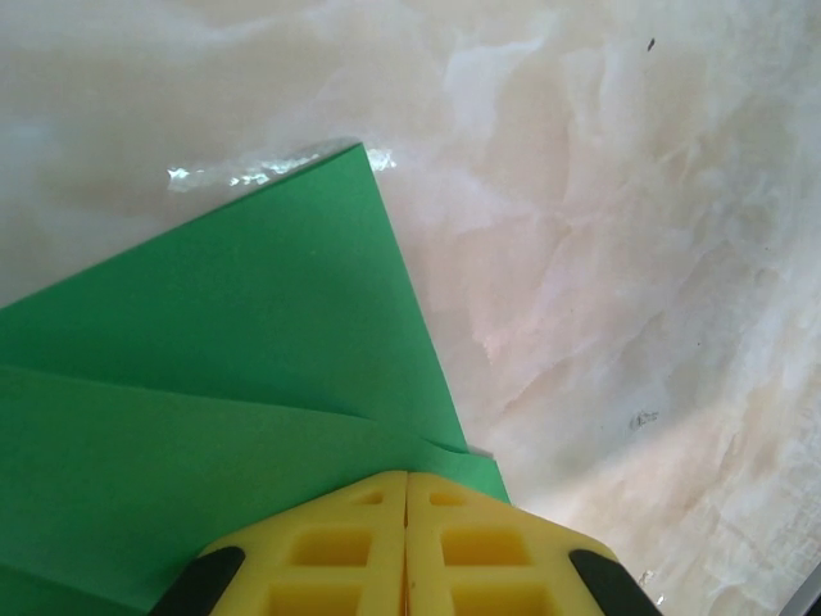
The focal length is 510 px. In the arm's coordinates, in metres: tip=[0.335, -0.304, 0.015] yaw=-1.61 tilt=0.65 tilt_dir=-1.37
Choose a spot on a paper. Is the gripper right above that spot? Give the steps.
Paper: at (231, 359)
Where the gripper would land: (403, 493)
Offset right in the picture ≈ -0.028 m
Offset up in the picture ≈ 0.034 m
Picture right, in the arm's axes = (cos(yaw), sin(yaw)) = (cos(-1.61), sin(-1.61)) = (-0.039, -0.999)
Picture up, in the arm's axes = (-sin(yaw), cos(yaw)) = (0.999, -0.039)
Move = offset right · picture right + offset up · picture up = -0.028 · (-0.039, -0.999) + 0.034 · (0.999, -0.039) = (0.035, 0.027) m
Goal = tip + move = (0.335, -0.304) + (0.035, 0.027) = (0.370, -0.277) m
Distance to move = √(0.035² + 0.027²) = 0.044 m
Lined up (within 0.02 m)? 0.044 ≥ 0.02, so no
